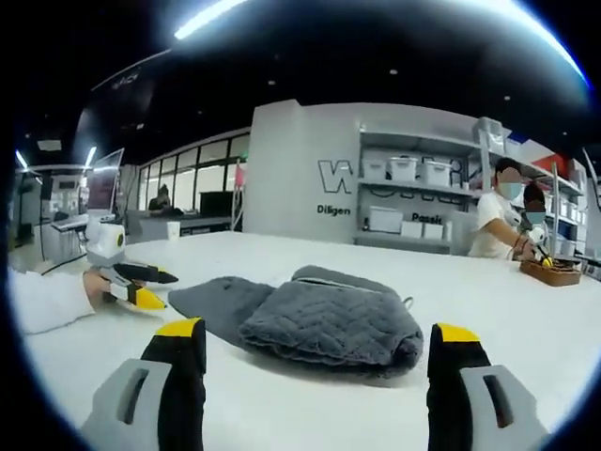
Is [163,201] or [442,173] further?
[163,201]

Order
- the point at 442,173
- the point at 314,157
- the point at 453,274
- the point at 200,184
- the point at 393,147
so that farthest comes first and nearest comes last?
the point at 200,184 → the point at 314,157 → the point at 393,147 → the point at 442,173 → the point at 453,274

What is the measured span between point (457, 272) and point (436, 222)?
211.4cm

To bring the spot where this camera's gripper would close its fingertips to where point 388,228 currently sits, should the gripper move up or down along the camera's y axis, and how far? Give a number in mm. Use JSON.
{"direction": "up", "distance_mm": 123}

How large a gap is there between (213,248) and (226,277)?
0.399m

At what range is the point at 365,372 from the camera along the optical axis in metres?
0.163

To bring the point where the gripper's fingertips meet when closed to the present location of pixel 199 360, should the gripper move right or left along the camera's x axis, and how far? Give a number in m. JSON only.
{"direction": "left", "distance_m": 0.068}

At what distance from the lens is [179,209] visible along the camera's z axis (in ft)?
8.399

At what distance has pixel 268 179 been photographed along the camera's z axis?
290.1 centimetres

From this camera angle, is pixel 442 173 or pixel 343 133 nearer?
pixel 442 173

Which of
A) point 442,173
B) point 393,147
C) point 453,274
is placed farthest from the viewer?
point 393,147

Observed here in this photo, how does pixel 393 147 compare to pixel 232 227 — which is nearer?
pixel 393 147

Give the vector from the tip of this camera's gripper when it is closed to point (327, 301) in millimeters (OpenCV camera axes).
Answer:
(7, 25, 104)

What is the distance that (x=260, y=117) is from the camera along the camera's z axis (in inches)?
109.50

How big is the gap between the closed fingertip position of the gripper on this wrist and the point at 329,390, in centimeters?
9.5

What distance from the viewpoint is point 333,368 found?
0.180 meters

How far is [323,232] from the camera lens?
2.808m

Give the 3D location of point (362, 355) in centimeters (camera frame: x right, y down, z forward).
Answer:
(4.7, 11.4, 15.9)

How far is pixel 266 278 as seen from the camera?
1.486 feet

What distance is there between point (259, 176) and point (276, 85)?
1436mm

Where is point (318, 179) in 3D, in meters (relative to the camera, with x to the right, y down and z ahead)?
(0.099, -0.773, 2.744)

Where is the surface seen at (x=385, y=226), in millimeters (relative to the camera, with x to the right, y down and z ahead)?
(834, -89, 2156)

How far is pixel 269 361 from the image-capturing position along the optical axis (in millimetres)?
185

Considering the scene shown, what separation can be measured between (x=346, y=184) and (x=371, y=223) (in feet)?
2.423

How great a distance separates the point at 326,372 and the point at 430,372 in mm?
131

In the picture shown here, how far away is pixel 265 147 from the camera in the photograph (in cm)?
282.9

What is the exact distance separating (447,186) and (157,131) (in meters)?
5.583
